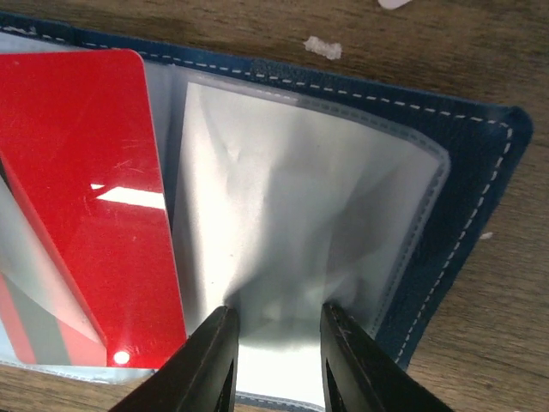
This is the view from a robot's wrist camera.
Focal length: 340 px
Is it more than 7 in from the camera to pixel 208,62?
=> no
What's the depth to pixel 350,233?
=> approximately 3.3 in
At what distance from the camera does pixel 158,316 appear?
=> approximately 3.5 in
Is the gap between the camera and pixel 322,371 smaller than 1.7 in?
=> no
